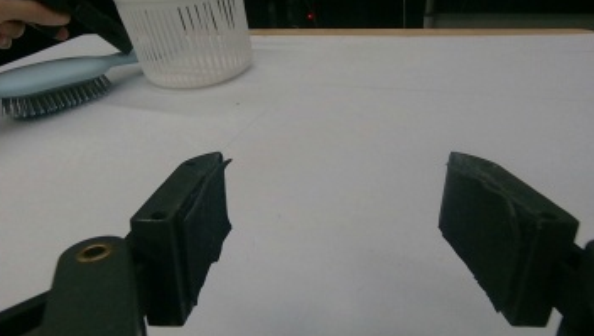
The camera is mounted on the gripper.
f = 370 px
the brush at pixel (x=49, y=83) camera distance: 0.353 metres
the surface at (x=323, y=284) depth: 0.167 metres
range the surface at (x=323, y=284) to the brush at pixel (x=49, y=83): 0.338 metres
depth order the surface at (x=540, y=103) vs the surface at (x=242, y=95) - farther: The surface at (x=242, y=95)
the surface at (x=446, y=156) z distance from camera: 0.232 metres
